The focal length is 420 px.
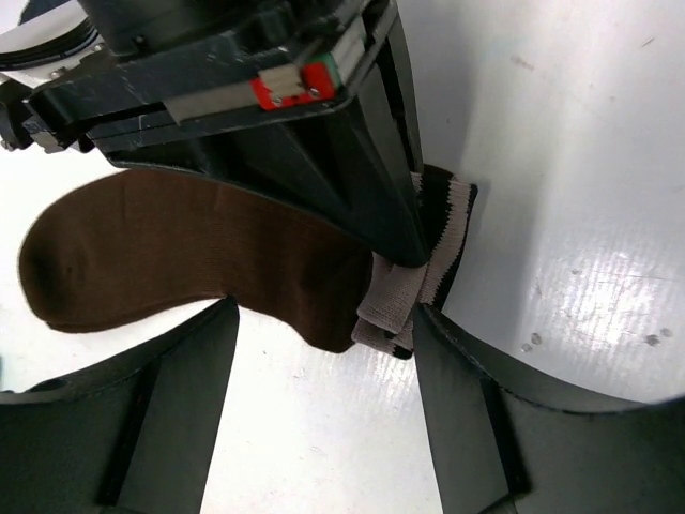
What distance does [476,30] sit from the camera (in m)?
0.163

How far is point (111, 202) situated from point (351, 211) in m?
0.167

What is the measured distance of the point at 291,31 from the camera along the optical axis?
0.089 meters

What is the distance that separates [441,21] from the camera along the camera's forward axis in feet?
0.549

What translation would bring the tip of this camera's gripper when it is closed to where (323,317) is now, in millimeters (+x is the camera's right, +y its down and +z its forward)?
(-2, 9, 42)

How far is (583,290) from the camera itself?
158 mm

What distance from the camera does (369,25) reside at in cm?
11.1

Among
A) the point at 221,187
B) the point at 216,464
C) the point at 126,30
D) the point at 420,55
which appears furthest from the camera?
the point at 216,464

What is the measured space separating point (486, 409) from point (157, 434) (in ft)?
0.216

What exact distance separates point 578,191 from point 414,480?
144mm

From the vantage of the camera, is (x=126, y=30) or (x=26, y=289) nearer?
(x=126, y=30)

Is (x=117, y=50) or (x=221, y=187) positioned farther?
(x=221, y=187)

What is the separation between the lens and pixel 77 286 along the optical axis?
25.6 cm

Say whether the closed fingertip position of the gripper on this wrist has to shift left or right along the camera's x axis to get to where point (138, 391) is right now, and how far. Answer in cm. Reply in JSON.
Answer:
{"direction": "left", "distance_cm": 3.2}

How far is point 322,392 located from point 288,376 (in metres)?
0.020

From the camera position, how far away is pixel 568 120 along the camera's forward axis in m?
0.154

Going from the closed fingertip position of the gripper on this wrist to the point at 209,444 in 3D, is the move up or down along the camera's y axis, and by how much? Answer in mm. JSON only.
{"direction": "down", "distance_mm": 36}

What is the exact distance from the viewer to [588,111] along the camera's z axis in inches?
5.97

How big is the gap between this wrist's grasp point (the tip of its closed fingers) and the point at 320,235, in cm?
5.1

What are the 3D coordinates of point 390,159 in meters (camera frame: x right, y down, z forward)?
(0.015, -0.030, 0.125)

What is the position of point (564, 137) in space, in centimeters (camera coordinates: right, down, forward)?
(8.4, -4.6, 15.5)

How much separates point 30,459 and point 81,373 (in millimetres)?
28

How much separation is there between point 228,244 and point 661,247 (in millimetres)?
183

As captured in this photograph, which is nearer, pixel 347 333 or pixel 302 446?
pixel 347 333

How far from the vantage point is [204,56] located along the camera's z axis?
0.302 feet

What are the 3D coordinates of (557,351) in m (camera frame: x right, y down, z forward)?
(0.085, 0.036, 0.164)

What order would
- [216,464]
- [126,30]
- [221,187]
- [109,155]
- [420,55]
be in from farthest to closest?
[216,464], [221,187], [420,55], [109,155], [126,30]
